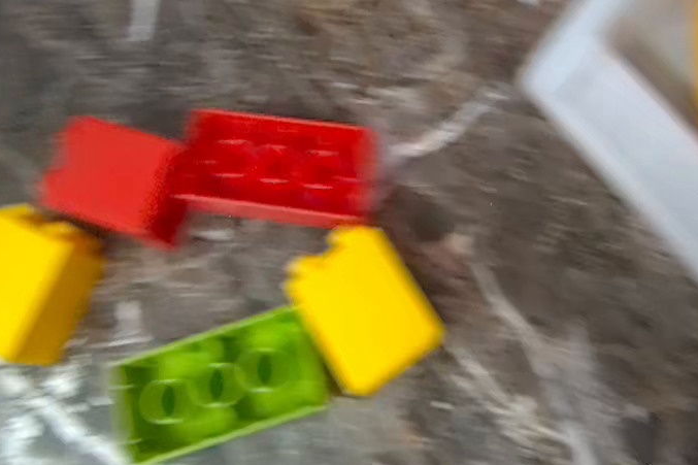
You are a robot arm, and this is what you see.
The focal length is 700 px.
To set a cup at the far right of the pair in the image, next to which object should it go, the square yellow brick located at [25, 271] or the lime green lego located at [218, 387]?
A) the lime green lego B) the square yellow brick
A)
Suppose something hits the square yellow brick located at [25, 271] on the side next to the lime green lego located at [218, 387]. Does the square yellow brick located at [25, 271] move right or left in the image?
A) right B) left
B)
